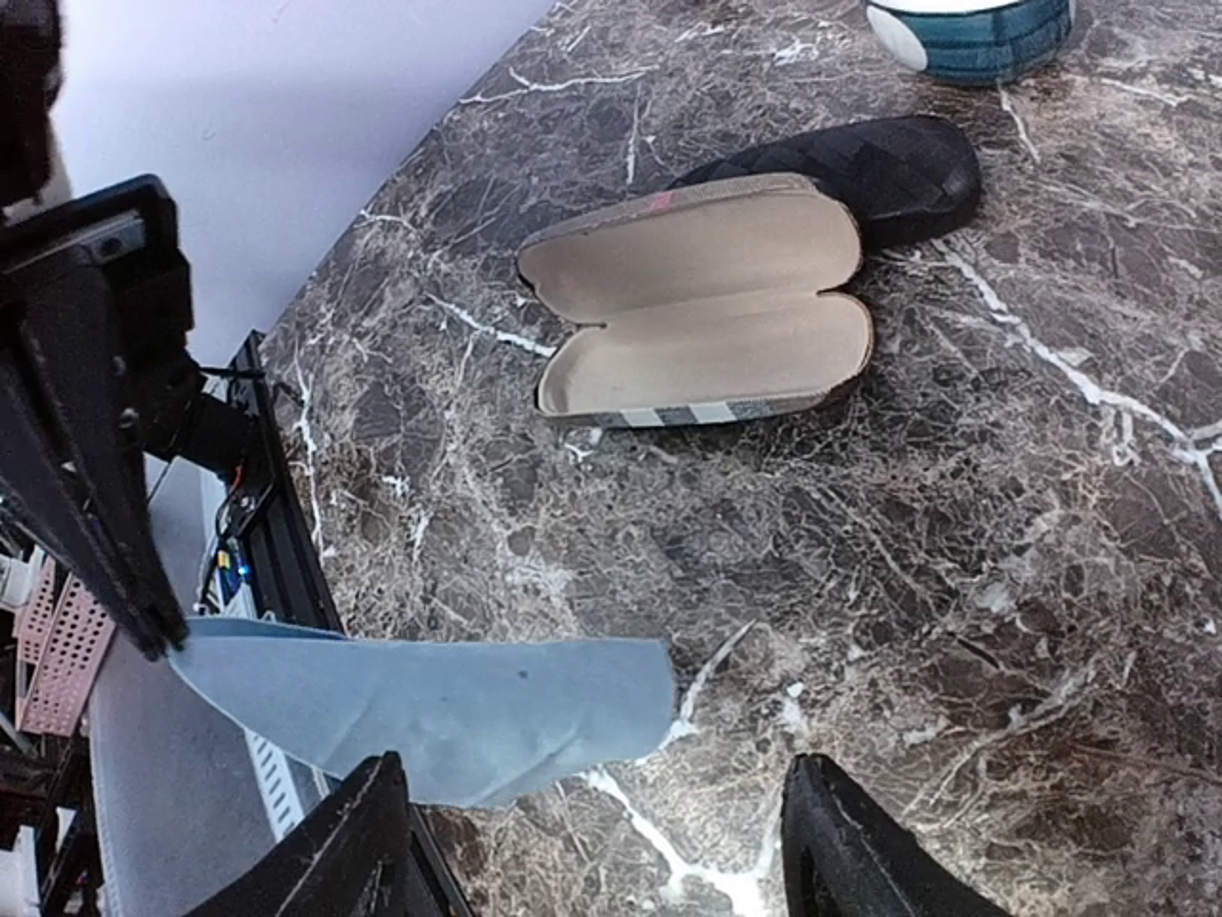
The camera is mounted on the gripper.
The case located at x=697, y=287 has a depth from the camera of 280 mm.
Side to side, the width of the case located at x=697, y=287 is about 92 mm.
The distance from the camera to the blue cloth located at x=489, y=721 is 152 mm.
